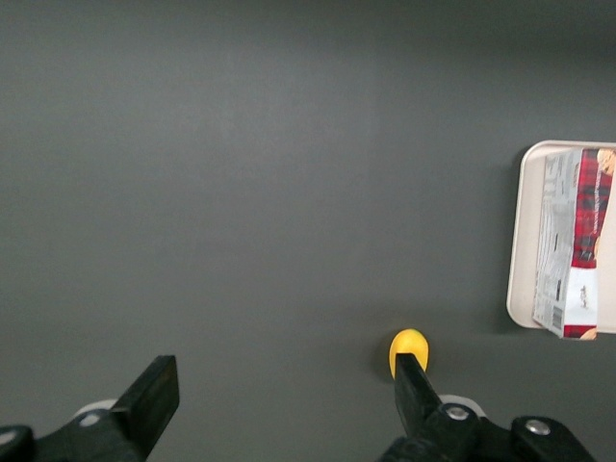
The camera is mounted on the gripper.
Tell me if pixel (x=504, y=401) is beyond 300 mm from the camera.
yes

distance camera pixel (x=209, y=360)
580 mm

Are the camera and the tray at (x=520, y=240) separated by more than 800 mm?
no

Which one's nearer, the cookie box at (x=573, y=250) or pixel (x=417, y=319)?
the cookie box at (x=573, y=250)

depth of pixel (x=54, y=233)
576 mm

